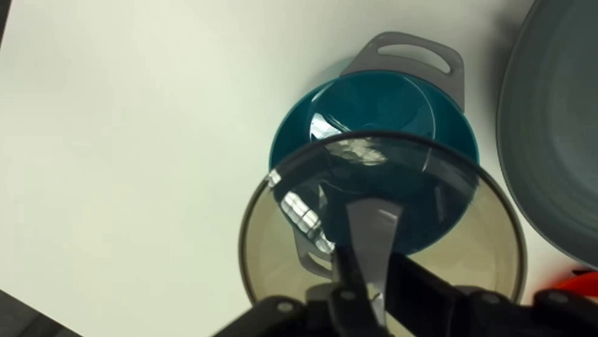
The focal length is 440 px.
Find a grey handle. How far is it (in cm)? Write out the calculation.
Pixel: (368, 61)
Endpoints: (361, 50), (463, 80)
Apparent size = √((463 - 361)² + (80 - 50)²) = 106 px
Real size ≈ 5.2 cm
Distance from the camera = focal length × real size / apparent size = 440 × 5.2 / 106 = 21.6 cm
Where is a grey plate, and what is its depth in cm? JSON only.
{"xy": [586, 99], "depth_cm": 27.7}
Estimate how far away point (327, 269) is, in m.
0.194
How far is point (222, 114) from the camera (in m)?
0.332
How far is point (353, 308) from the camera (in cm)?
11.9
